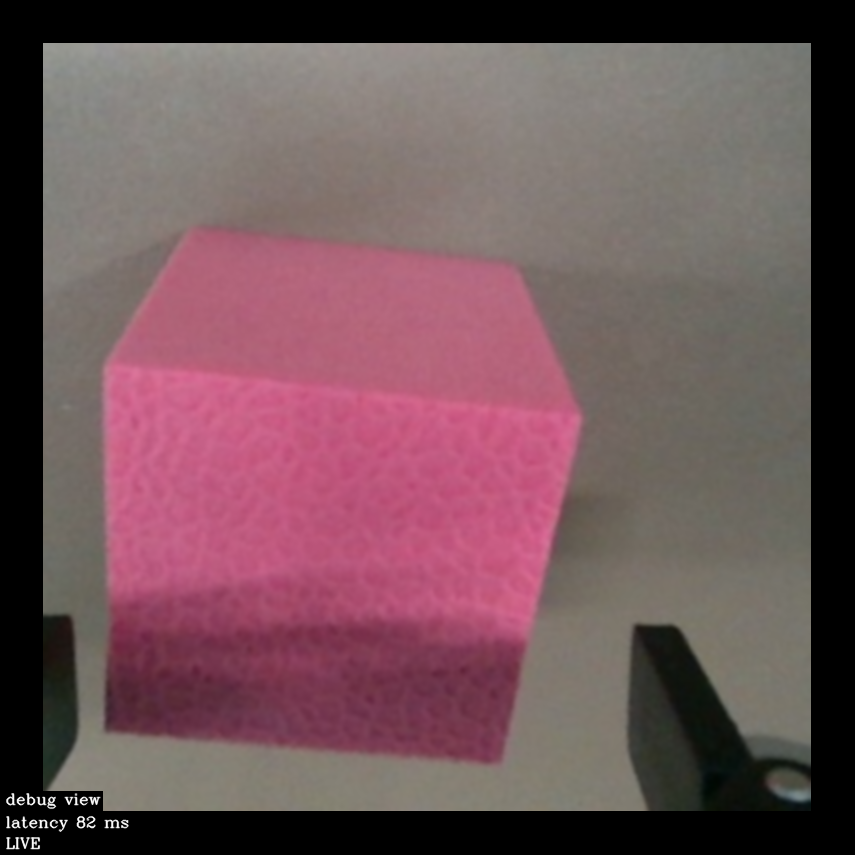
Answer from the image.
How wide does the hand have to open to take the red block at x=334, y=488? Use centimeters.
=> 6.0 cm.
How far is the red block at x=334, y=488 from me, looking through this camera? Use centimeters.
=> 12.4 cm.
